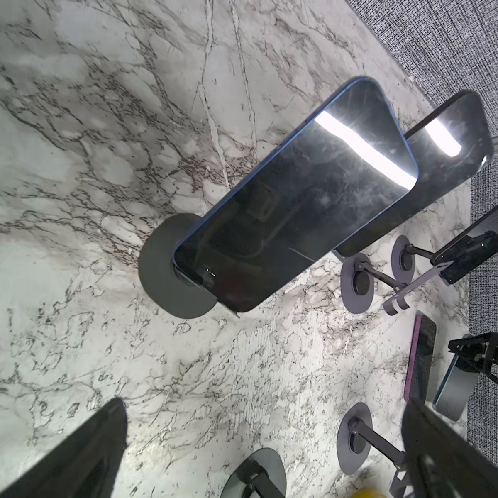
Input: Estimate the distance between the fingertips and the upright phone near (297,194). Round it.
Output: about 10 cm
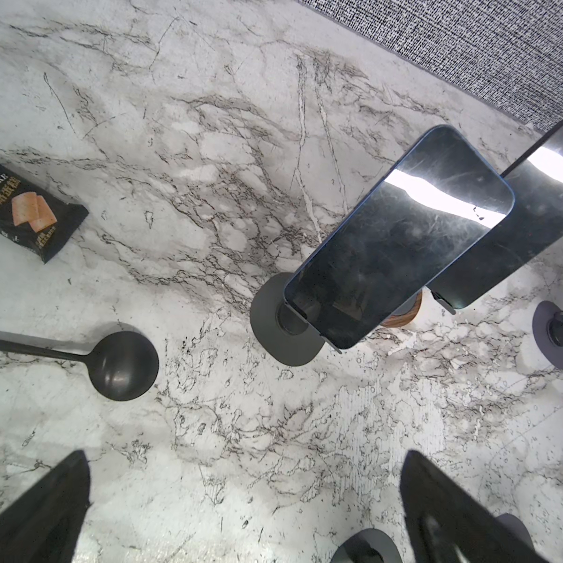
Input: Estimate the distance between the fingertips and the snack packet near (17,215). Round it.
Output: about 23 cm
